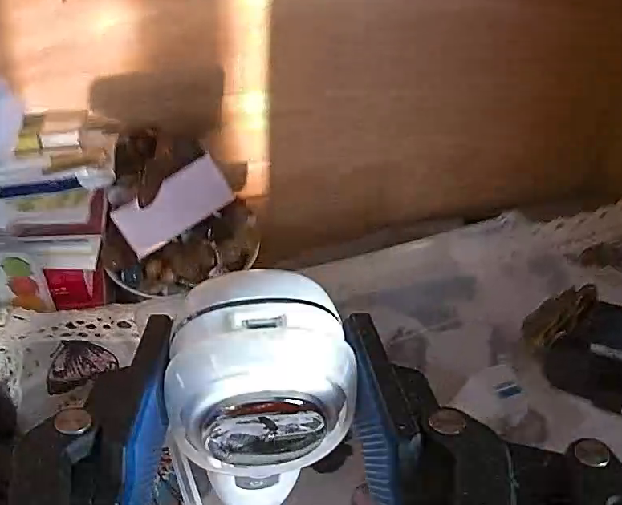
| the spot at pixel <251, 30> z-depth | 30.5 centimetres |
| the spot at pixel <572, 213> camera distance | 44.1 centimetres |
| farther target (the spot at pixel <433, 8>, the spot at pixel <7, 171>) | the spot at pixel <433, 8> |
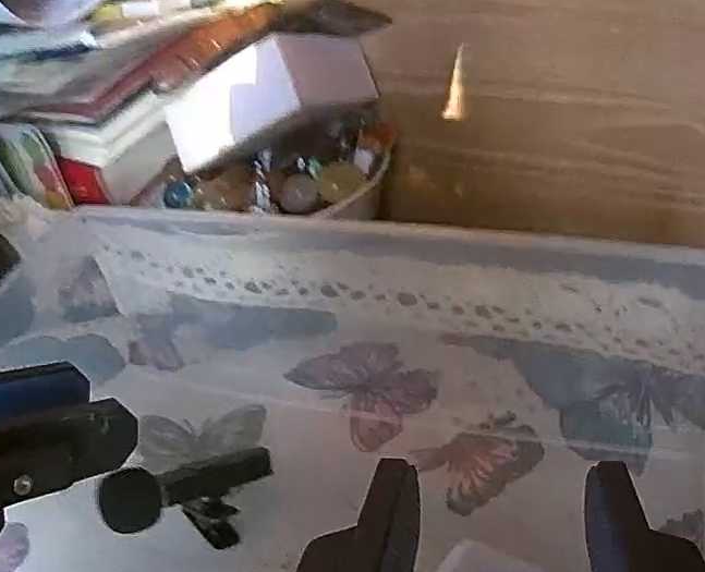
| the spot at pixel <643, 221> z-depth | 29.5 centimetres |
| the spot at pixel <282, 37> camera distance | 26.1 centimetres |
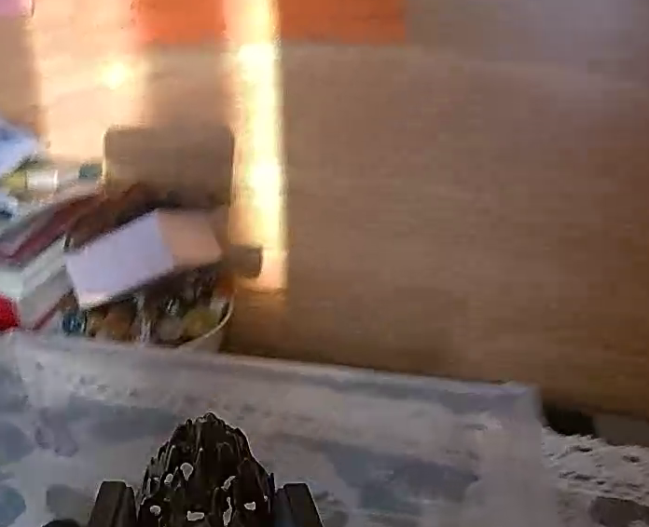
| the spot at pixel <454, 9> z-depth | 28.3 centimetres |
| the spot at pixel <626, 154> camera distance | 28.9 centimetres |
